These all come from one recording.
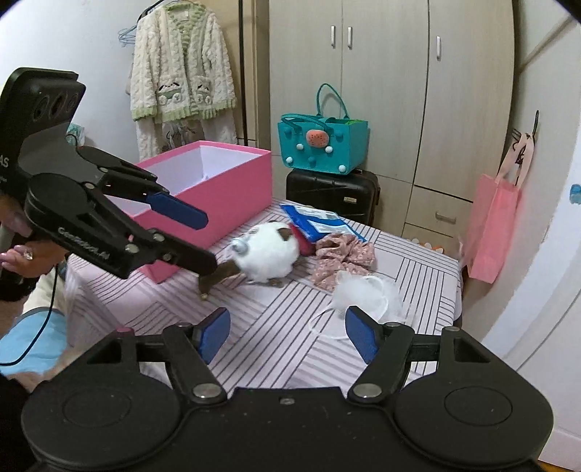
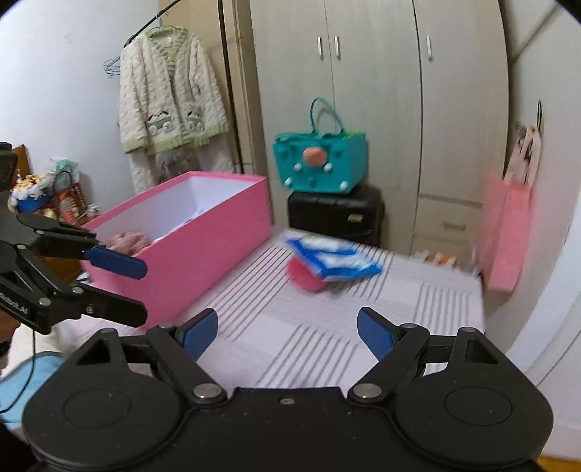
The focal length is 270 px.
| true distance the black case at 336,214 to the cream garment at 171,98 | 93 centimeters. |
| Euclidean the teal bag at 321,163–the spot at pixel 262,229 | 54 centimeters. |
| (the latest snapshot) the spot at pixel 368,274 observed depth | 36 centimeters. |
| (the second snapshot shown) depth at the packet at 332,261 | 33 centimeters. |
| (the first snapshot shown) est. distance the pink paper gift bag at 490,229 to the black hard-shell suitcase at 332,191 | 59 centimeters. |
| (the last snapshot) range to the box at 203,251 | 35 centimeters. |
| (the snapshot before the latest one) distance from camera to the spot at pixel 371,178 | 101 centimeters. |
